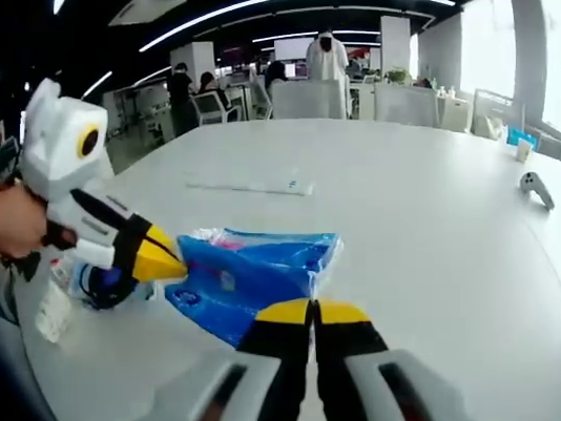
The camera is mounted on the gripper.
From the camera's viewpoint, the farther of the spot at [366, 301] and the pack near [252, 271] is the spot at [366, 301].
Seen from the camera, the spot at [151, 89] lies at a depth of 4162 mm.
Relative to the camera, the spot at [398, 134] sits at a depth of 632 mm.
